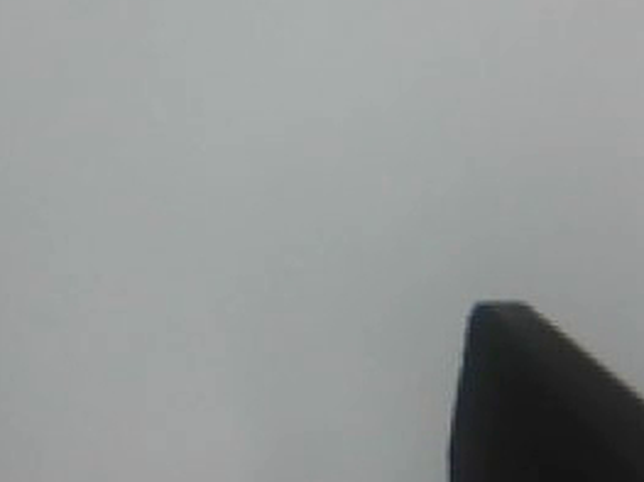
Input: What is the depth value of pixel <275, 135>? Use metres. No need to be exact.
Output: approx. 0.38 metres
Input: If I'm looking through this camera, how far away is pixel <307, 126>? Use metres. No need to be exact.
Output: approx. 0.38 metres
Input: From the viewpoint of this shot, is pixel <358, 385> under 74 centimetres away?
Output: yes
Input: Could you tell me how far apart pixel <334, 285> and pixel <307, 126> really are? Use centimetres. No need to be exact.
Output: approx. 5 centimetres
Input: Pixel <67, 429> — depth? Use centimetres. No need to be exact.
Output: approx. 33 centimetres
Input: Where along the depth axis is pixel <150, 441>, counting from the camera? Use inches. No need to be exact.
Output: approx. 13 inches
